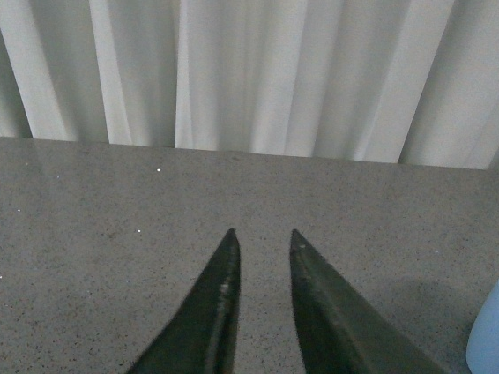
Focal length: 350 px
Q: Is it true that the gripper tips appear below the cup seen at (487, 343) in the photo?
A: No
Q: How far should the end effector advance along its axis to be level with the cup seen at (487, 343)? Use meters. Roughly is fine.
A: 0.12 meters
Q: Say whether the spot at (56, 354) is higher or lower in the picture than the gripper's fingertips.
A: Lower
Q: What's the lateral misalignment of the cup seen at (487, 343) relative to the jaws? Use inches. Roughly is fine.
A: Right: 9 inches
